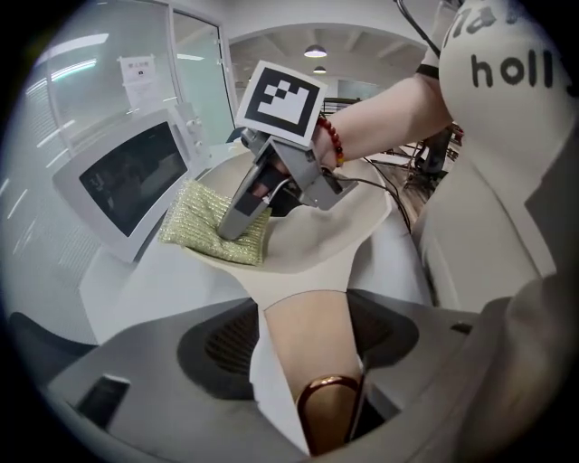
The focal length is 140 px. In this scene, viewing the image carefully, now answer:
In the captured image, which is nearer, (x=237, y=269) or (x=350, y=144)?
(x=237, y=269)

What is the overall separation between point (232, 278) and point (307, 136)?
0.208 metres

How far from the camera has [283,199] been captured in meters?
0.193

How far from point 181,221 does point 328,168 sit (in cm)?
18.0

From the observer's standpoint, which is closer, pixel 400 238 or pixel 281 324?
pixel 281 324

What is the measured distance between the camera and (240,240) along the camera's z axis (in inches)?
6.80

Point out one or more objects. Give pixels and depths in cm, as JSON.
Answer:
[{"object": "handle", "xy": [308, 307], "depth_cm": 8.1}]

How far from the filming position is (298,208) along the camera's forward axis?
282 millimetres

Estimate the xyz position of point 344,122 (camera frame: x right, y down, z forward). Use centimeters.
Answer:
(5.3, -12.2, 13.2)

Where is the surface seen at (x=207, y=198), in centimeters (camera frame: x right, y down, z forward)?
(-11.7, -3.7, 15.4)

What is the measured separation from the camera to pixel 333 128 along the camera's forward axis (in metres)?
0.130

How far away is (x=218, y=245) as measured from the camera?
0.485 ft

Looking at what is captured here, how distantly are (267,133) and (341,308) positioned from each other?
6.08 inches

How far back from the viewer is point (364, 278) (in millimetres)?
183

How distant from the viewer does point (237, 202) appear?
0.128m

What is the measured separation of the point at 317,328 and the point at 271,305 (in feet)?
0.111

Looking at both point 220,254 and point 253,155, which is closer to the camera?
point 220,254

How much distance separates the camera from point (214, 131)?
1.440 meters
